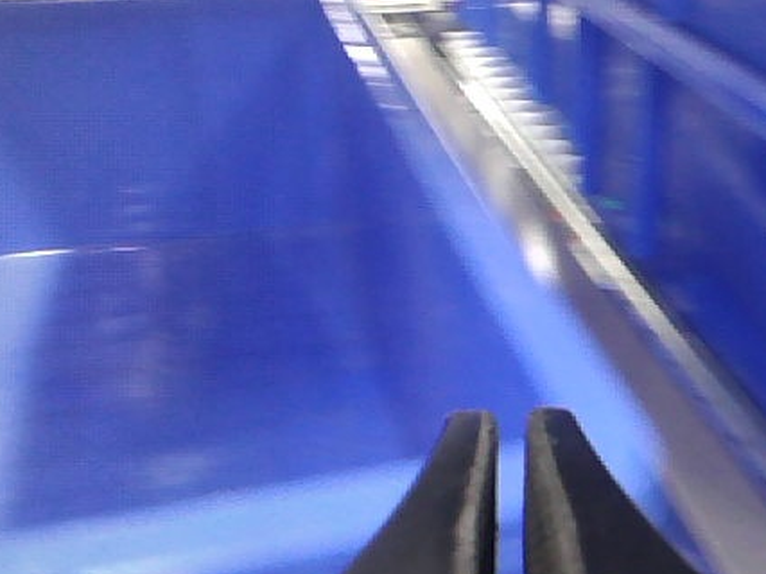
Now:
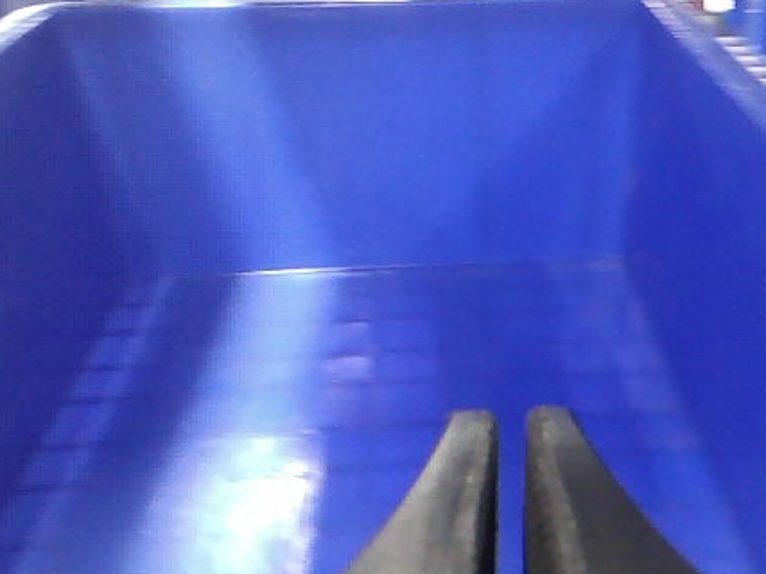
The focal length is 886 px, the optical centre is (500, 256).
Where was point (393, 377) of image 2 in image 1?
[112, 339]
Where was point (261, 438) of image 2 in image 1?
out of view
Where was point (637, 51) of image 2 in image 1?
[325, 40]
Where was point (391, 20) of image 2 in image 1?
[92, 15]
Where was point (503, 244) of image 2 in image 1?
[224, 219]
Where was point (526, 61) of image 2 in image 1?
[224, 52]
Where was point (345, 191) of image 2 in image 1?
[62, 177]
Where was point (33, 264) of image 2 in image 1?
out of view
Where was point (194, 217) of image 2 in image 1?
out of view
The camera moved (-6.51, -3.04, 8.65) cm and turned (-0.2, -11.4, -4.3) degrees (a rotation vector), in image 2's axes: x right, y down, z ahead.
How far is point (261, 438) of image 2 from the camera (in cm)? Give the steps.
In image 1: out of view, so can't triangulate
Depth ≈ 42.7 cm
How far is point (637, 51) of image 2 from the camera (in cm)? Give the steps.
In image 1: (325, 40)
Lens distortion: small
Without the rotation = (325, 40) rotated by (0.2, 11.4, 4.3) degrees = (520, 35)
Parallax in x = 520 - 637 = -117 px
Pixels from centre = 520 - 500 = 20 px
Depth = (focal length × move right - pixels from centre × move ahead) / parallax = (886 × (-6.51) - 20 × 8.65) / (-117) = (-5767.86 - 173) / (-117) = -5940.86 / (-117) = 50.8 cm
